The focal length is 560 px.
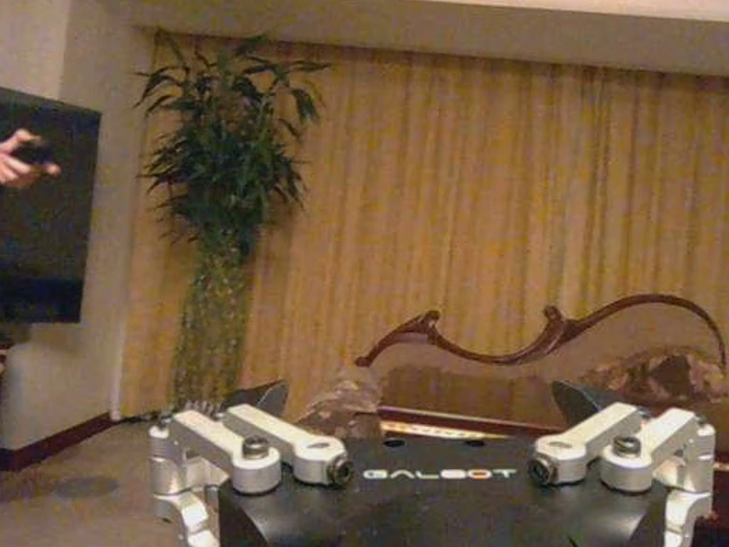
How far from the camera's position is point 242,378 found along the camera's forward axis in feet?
10.39

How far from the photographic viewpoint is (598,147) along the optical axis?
10.132ft

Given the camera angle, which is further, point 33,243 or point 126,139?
point 126,139

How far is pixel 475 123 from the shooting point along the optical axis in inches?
124.39

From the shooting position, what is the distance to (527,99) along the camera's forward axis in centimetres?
313.0

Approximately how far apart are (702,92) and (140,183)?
329.0cm

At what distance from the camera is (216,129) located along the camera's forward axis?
8.148 feet

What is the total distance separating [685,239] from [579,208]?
621mm

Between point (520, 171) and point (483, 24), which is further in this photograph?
point (520, 171)

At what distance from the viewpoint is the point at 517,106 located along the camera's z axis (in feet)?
10.29

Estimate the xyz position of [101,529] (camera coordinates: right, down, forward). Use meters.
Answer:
(-0.990, 0.963, 2.151)

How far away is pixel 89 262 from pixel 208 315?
0.81m

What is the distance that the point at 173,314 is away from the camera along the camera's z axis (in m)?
3.28

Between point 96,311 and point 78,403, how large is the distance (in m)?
0.49

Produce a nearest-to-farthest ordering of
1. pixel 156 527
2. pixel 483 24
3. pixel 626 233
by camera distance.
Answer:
pixel 156 527
pixel 483 24
pixel 626 233

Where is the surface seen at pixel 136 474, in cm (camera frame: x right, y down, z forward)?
(-107.1, 94.4, 267.8)

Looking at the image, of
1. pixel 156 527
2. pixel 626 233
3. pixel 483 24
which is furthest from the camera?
pixel 626 233

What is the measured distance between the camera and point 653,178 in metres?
3.06

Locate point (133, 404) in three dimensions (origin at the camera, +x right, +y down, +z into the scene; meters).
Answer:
(-1.349, 0.769, 3.332)

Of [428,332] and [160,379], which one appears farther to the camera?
[160,379]

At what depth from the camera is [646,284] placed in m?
3.05

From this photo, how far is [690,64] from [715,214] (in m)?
0.84

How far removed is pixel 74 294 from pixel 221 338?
65.4cm
